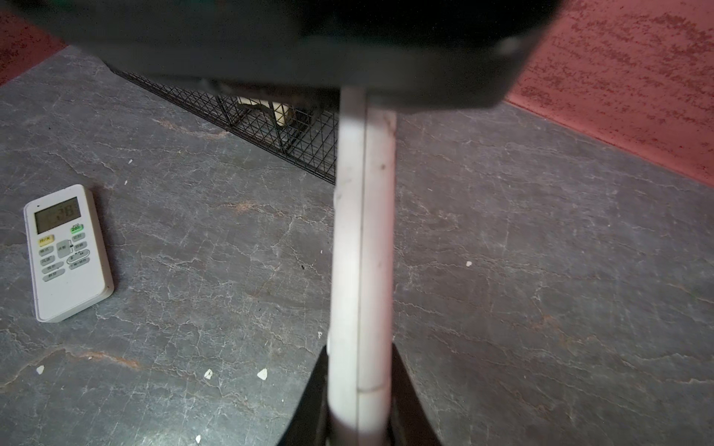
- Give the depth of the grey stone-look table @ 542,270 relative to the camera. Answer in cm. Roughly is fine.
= 29
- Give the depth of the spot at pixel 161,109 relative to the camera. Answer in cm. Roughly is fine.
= 35
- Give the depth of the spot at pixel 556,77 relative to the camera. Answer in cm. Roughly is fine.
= 38
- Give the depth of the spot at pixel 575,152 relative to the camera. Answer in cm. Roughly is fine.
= 38
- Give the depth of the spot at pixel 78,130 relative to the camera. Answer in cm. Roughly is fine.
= 33
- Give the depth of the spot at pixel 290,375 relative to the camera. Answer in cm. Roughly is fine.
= 23
